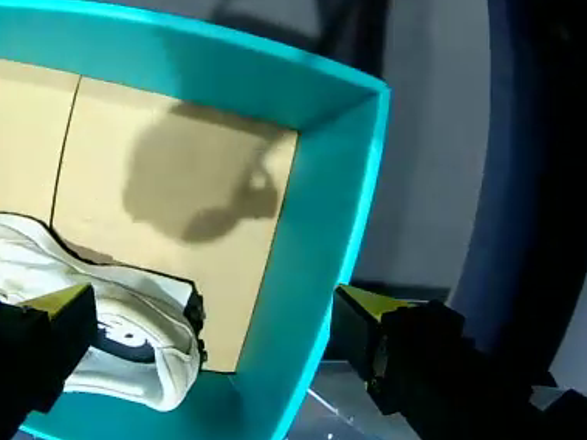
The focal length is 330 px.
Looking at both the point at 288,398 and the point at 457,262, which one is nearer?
the point at 288,398

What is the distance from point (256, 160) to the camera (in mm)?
297

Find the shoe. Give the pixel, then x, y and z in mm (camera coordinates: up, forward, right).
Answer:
(151, 321), at (-76, 212, -98)

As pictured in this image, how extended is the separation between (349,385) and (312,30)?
357mm

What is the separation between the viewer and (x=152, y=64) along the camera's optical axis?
0.615 ft

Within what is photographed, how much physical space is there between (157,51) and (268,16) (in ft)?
0.531

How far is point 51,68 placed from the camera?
21.6 centimetres

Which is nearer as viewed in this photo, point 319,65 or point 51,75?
point 319,65

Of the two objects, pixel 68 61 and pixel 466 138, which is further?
pixel 466 138

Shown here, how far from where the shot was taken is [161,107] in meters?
0.261

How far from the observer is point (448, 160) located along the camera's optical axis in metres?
0.377

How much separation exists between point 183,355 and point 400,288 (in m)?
0.271

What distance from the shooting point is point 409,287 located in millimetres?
390

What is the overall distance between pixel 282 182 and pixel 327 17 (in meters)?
0.182

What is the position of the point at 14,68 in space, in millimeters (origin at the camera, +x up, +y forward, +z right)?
(138, 203, -262)

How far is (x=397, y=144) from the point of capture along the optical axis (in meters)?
0.348

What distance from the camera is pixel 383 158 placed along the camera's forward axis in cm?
34.5

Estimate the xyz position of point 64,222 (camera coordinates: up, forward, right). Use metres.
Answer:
(-0.009, 0.249, -0.209)
